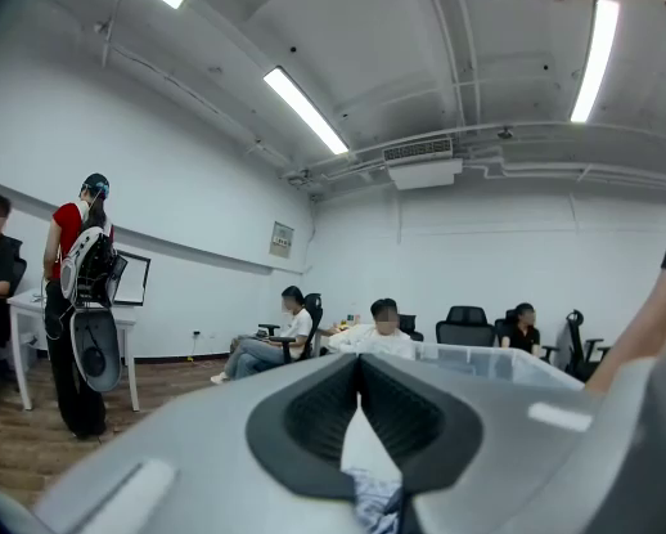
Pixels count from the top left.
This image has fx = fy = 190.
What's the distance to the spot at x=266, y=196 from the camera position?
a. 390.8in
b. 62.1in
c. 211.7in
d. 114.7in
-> d.
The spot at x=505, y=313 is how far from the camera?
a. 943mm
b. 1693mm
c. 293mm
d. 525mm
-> b.
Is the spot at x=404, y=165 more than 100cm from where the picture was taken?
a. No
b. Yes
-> b.
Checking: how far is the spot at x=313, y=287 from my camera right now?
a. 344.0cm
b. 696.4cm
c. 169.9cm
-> a.
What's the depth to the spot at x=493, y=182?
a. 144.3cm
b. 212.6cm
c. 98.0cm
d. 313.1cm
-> b.
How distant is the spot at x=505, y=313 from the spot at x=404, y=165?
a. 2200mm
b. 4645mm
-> a.
